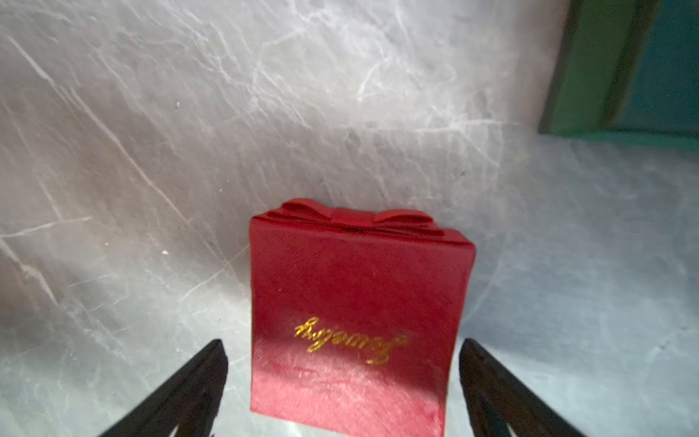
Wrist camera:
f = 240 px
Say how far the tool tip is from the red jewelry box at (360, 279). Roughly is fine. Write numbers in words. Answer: twenty-eight millimetres
